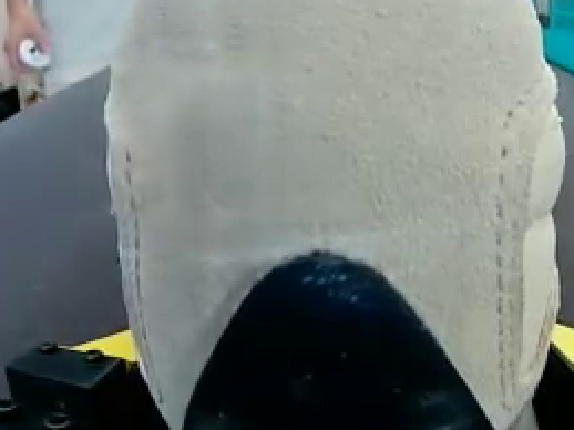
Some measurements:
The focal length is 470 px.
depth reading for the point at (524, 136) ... 2.2 inches.
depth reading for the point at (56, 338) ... 6.1 inches.
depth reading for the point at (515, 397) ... 2.6 inches.
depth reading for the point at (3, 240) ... 8.7 inches.
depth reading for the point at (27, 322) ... 6.4 inches.
